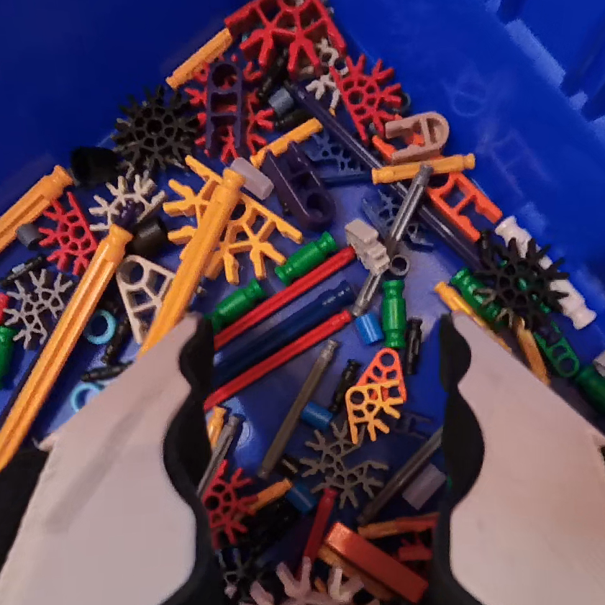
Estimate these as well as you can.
**Question:** Please give distance of the orange bar at [375, 561] from pixel [599, 400]. (in centimeters) Round it. Reply in plain English.
**Answer:** Estimated: 7 cm.

**Question:** What's the camera depth reading for pixel [383, 382] in centimeters? Round it. Reply in plain English.
**Answer:** Its depth is about 14 cm.

**Question:** Depth estimate for the yellow fan-shaped connector at [376, 392], please. (in centimeters) Round it. Reply in plain English.
**Answer:** The camera is 14 cm from the yellow fan-shaped connector at [376, 392].

**Question:** camera to the black gear at [513, 281] distance pls
(in centimeters) Round it. Reply in plain English.
**Answer:** It's 14 cm away.

**Question:** How far apart, point to point, are the yellow fan-shaped connector at [376, 392] and the black gear at [513, 281] in centimeters? Round it. Reply in plain English.
**Answer:** Around 4 cm.

